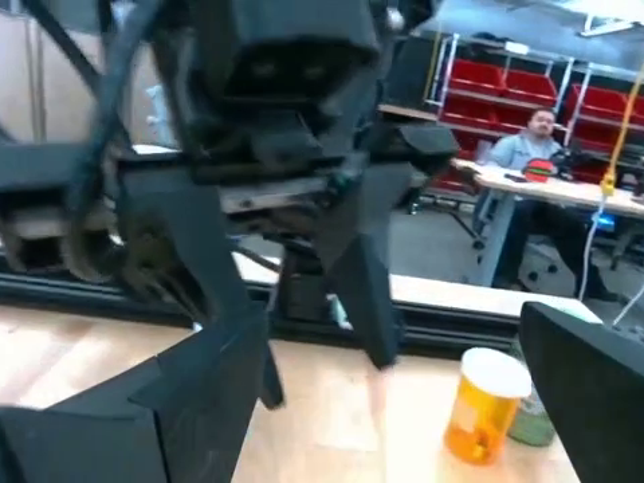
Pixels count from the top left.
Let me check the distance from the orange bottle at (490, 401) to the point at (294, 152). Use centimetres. 20.3cm
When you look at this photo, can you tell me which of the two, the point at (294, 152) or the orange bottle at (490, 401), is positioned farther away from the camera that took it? the orange bottle at (490, 401)
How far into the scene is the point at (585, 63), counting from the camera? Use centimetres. 397.5cm
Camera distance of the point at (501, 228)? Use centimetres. 262.5cm
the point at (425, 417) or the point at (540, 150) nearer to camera the point at (425, 417)
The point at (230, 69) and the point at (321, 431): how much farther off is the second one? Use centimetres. 16.1cm
